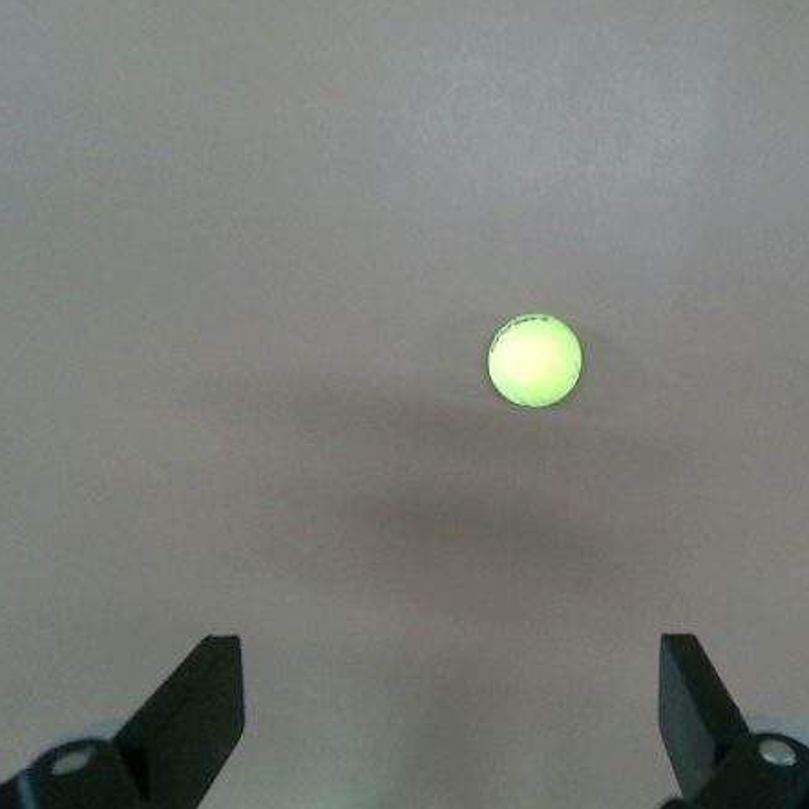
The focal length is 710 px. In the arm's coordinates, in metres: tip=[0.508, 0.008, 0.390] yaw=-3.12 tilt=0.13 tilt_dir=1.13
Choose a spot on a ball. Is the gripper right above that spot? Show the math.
Ball: at (535, 360)
Going straight down, the gripper lands at: (512, 365)
Gap right in the picture ~ 0.016 m
Gap up in the picture ~ 0.004 m
Picture right, in the arm's axes = (cos(yaw), sin(yaw)) = (cos(-3.12), sin(-3.12)) = (-1.000, -0.022)
Picture up, in the arm's axes = (-sin(yaw), cos(yaw)) = (0.022, -1.000)
Move = gap right * picture right + gap up * picture up = 0.016 * (-1.000, -0.022) + 0.004 * (0.022, -1.000) = (-0.016, -0.004) m
New position = tip + move = (0.508, 0.008) + (-0.016, -0.004) = (0.492, 0.004) m
Distance to move = sqrt((-0.016)**2 + (-0.004)**2) = 0.016 m
Lined up (within 0.02 m)? 0.016 < 0.02, so yes
